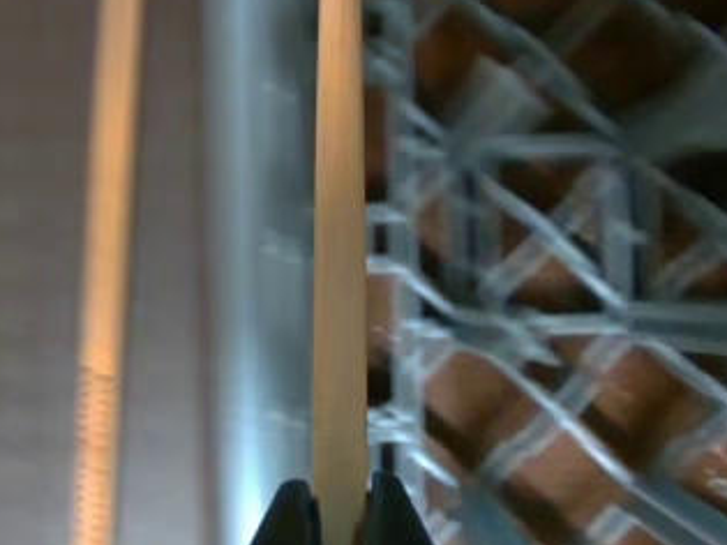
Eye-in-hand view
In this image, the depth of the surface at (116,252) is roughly 9 inches.
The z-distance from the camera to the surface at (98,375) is 9 inches.
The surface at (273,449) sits 9 inches from the camera.
